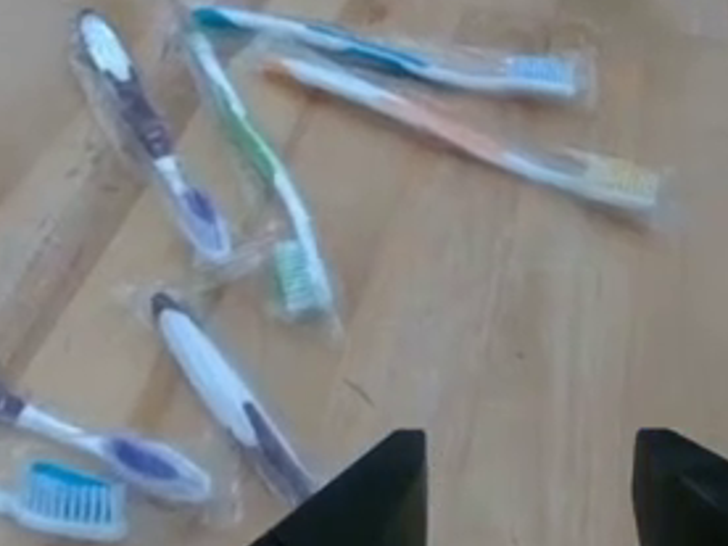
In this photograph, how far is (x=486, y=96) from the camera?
1.272 feet

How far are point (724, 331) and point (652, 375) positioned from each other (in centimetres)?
3.7

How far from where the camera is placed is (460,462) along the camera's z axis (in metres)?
0.254

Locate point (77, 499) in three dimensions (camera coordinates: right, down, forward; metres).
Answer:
(-0.075, 0.060, 0.230)

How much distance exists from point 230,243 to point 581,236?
5.20 inches

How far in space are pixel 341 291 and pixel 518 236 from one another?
0.073m

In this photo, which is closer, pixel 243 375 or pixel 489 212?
pixel 243 375

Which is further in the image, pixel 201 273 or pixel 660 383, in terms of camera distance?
pixel 201 273

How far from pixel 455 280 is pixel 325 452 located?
0.085 metres

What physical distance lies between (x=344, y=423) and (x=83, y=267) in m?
0.112

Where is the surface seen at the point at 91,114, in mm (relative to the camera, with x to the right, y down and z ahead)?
(-112, -65, 368)

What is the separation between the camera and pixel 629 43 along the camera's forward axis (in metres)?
0.423

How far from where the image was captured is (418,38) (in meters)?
0.419

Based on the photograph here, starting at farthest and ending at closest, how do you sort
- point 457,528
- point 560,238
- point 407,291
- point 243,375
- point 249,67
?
point 249,67, point 560,238, point 407,291, point 243,375, point 457,528

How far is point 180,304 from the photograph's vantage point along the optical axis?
29.2 centimetres

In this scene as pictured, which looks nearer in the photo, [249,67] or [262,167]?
[262,167]

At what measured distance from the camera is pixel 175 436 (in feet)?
0.848

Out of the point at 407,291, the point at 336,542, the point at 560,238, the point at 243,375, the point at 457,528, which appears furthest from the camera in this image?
the point at 560,238

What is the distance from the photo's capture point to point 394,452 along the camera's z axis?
9.6cm

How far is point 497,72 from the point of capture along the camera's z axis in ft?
1.272

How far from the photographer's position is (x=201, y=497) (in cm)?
23.6

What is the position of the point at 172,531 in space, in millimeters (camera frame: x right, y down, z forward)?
(-52, 71, 237)

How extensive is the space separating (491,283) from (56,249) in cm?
15.5
